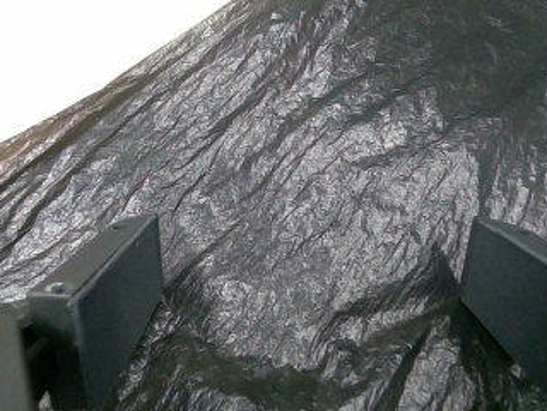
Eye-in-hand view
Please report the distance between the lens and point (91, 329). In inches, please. About 2.4 in.
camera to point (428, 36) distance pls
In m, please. About 0.149 m.
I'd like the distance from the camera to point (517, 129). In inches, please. About 5.0 in.
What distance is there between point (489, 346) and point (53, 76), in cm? About 16.5 cm.
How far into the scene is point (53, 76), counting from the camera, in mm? About 139 mm.
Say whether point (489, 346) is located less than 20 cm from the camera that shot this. Yes.
